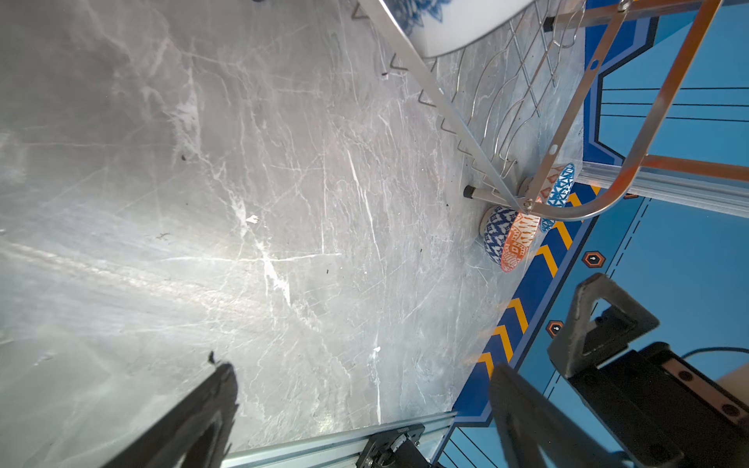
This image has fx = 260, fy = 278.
Camera view: the orange-white geometric bowl at (520, 243) left or right of the gripper? Reply in plain English.
Right, I think.
How far forward must the end effector still travel before its fingertips come level with the orange-white geometric bowl at (520, 243)? Reply in plain English.
It's 12.7 in.
